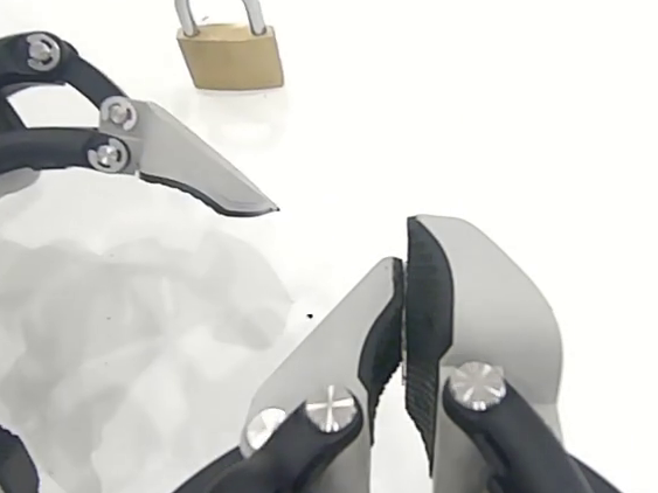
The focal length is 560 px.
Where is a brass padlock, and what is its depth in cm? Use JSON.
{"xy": [226, 53], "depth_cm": 26.0}
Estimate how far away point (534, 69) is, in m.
0.279
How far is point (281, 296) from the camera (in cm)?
21.9
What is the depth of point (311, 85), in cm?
27.4
